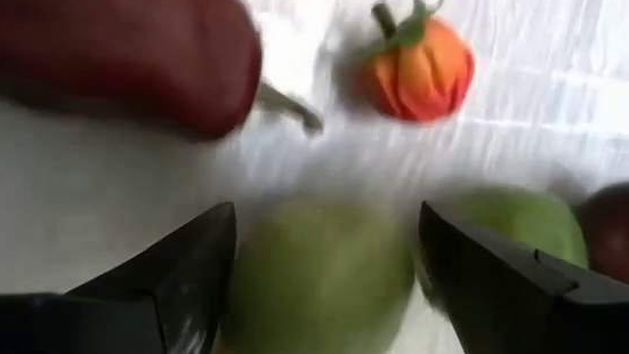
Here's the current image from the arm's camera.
The horizontal direction the pale green fruit near (x=317, y=274) must move in the image to reach the small orange fruit near (x=422, y=66) is right.
Sliding the pale green fruit near (x=317, y=274) over to the small orange fruit near (x=422, y=66) would move it in the image in this vertical direction: up.
